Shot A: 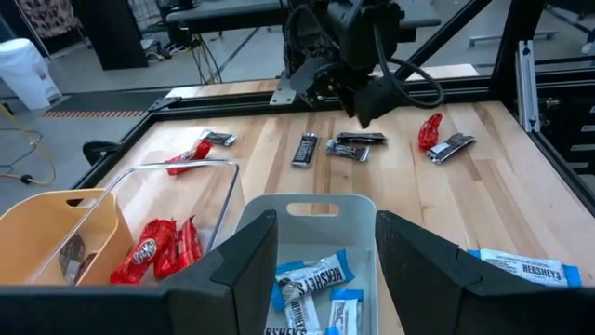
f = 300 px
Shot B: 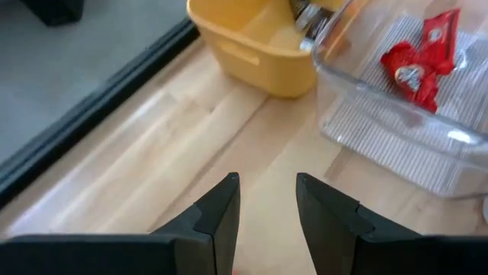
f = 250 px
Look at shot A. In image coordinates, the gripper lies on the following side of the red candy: left.
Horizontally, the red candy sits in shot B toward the right.
